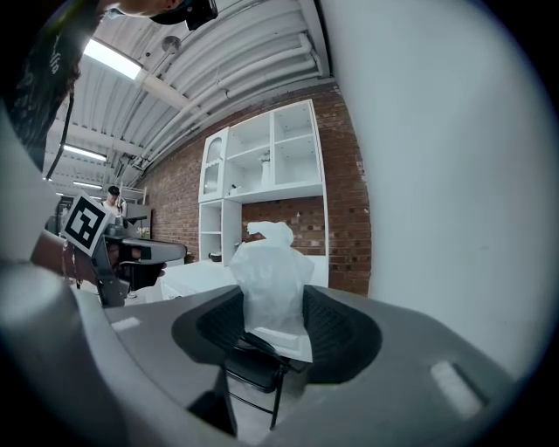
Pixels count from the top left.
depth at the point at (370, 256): 806 mm.
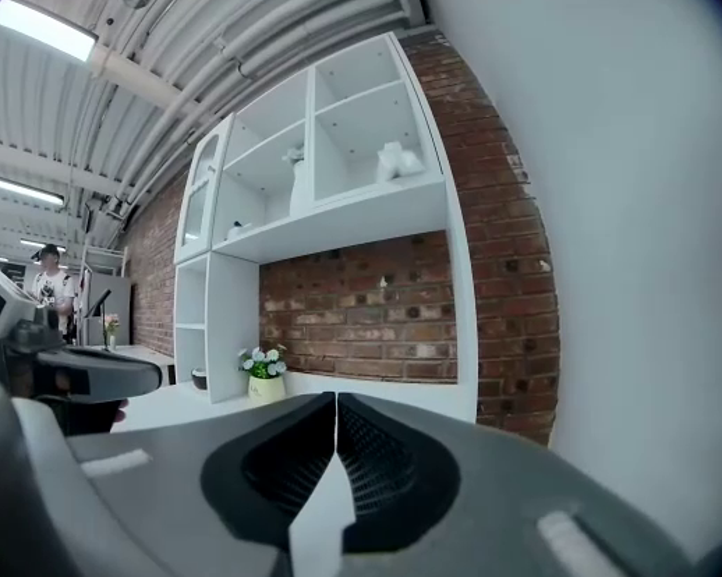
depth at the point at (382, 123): 523 mm.
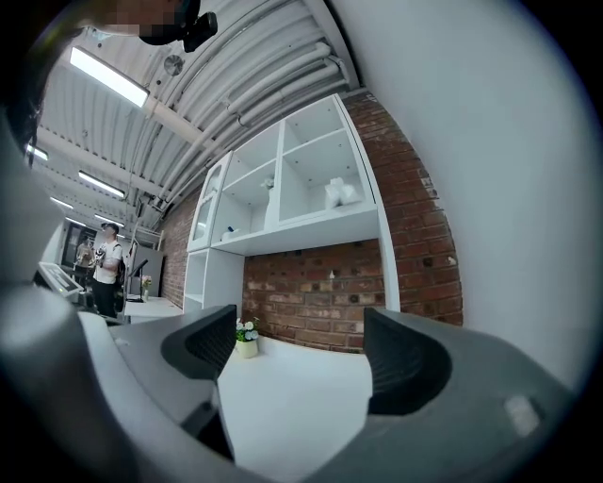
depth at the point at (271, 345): 560 mm.
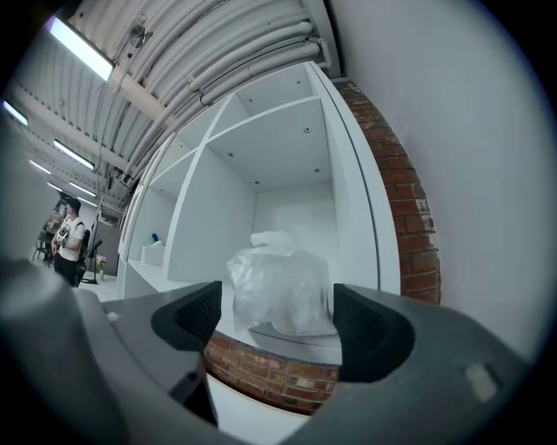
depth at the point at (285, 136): 236 mm.
